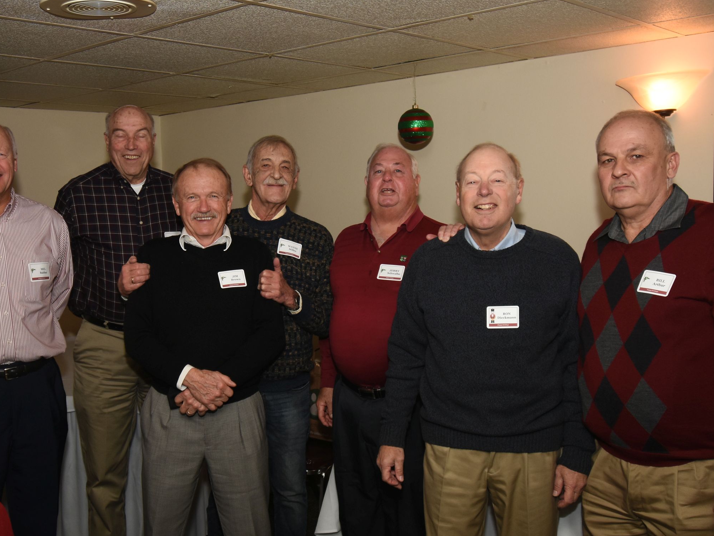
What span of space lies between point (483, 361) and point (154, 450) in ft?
3.95

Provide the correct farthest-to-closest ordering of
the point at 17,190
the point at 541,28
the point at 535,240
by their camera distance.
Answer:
1. the point at 17,190
2. the point at 541,28
3. the point at 535,240

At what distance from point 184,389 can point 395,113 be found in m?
2.76

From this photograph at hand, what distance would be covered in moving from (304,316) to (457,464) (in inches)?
34.7

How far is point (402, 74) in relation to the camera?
431cm

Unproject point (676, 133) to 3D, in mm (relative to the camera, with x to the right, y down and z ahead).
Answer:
(1543, -648, 3481)

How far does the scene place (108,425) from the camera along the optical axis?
2909 millimetres

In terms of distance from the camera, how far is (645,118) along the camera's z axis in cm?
215

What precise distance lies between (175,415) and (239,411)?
0.23 metres

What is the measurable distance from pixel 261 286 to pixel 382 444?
713 mm

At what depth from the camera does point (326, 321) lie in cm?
283

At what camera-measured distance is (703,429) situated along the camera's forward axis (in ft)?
6.53

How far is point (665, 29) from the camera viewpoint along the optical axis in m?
3.25

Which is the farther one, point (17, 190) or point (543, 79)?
point (17, 190)

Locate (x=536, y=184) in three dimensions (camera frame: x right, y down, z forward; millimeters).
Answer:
(991, -462, 3933)

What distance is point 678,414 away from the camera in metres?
1.99

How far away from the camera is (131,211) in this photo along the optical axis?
301cm

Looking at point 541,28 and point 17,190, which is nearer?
point 541,28

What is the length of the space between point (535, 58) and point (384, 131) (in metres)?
1.11

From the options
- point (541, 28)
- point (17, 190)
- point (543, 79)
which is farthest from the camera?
point (17, 190)

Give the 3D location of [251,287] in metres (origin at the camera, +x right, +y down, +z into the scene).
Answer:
(-0.39, 0.07, 2.51)

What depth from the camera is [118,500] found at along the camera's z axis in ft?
9.69

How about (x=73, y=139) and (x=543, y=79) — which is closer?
(x=543, y=79)
